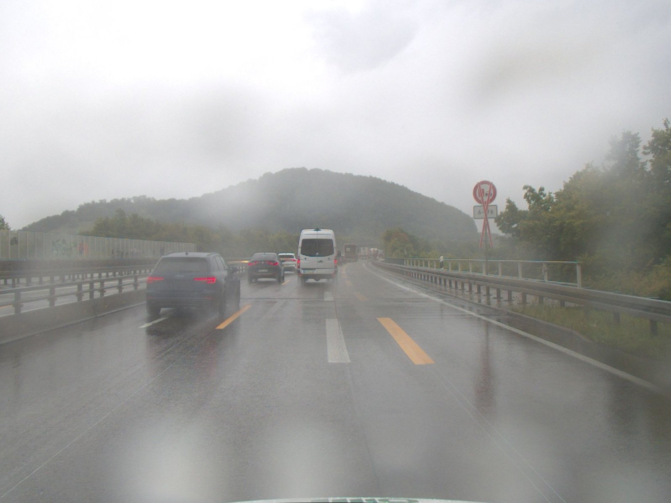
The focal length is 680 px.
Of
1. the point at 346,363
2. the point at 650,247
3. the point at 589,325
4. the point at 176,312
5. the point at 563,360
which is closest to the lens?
the point at 346,363

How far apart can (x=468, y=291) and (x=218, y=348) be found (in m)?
9.78

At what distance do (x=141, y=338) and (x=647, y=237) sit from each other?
22.3 metres

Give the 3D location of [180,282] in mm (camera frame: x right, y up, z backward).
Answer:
(-3327, -636, -14537)

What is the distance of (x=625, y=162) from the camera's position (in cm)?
3116

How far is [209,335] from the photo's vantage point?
14563mm

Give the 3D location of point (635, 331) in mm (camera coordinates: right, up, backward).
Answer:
(4872, -1237, -11052)

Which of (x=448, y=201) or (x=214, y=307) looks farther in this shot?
(x=448, y=201)

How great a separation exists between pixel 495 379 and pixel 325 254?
12.5 metres

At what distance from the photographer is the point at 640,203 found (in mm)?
30905

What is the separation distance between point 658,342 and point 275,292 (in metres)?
26.6

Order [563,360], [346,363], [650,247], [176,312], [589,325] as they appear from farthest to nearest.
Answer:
[650,247], [563,360], [176,312], [589,325], [346,363]

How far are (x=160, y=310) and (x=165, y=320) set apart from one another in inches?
14.6

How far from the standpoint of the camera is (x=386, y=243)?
22.0m

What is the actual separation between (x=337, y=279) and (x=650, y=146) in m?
15.6

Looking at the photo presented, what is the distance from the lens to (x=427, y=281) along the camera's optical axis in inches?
859

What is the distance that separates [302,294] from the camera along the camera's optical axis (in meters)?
31.9

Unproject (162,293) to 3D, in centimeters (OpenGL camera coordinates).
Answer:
(-370, -86, -1444)

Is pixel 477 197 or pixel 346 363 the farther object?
pixel 477 197

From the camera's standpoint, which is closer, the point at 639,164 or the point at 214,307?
the point at 214,307

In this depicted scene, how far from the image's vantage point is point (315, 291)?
3203 cm

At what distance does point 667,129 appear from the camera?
96.0ft

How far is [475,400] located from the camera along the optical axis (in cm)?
2155
